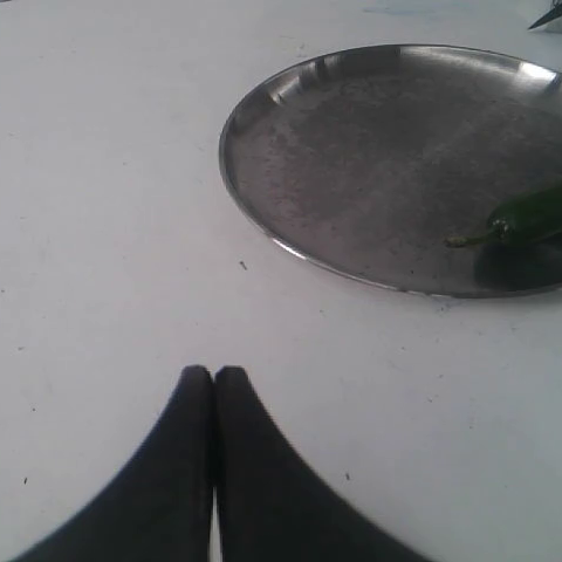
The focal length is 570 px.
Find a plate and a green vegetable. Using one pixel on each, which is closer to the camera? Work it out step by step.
Plate: at (367, 155), depth: about 36.7 cm
Green vegetable: at (530, 217), depth: about 29.4 cm
Depths: 29.4 < 36.7
Closer to the camera: green vegetable
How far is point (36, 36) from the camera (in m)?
0.564
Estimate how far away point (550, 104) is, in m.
0.386
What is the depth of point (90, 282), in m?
0.304
